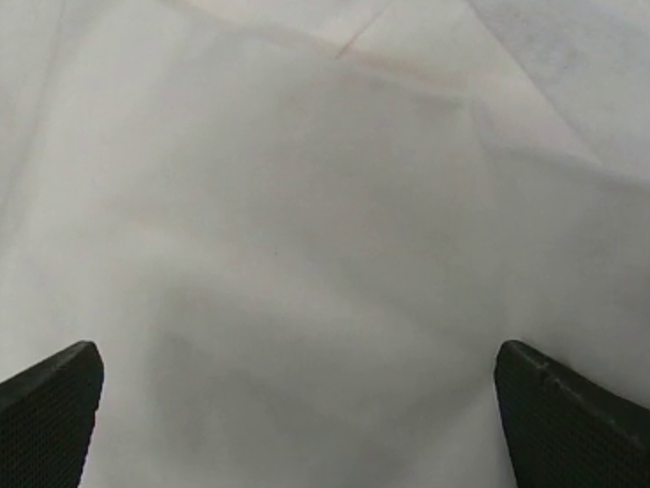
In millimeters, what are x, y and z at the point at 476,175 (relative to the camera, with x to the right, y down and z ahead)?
(34, -16, 159)

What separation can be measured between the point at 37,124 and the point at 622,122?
0.15 meters

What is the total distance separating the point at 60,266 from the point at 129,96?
0.05 metres

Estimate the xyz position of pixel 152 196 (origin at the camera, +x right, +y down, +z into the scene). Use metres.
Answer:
(-0.047, -0.013, 0.186)

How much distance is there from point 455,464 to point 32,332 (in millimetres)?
122

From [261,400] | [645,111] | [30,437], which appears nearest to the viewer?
[30,437]

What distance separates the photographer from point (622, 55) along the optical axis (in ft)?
0.50

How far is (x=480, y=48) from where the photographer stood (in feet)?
0.53

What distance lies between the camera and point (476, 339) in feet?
0.51

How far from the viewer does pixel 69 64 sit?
197mm

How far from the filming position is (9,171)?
20.1 cm

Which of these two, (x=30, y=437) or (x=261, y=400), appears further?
(x=261, y=400)

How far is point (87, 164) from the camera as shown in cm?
19.3

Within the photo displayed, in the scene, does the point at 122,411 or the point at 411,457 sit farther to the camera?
the point at 122,411

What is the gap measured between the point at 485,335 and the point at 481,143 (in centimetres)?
4.3

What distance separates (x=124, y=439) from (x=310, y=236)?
0.246 feet

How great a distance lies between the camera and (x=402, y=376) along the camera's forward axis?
0.527 ft

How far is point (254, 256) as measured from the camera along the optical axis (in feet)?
0.57

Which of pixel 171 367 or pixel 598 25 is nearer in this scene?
pixel 598 25

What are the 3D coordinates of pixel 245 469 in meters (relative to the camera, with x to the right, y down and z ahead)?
(-0.020, 0.057, 0.171)

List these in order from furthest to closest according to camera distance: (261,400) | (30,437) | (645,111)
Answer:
(261,400) > (645,111) > (30,437)

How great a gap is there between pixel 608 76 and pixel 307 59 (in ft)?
0.23

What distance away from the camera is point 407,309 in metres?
0.16
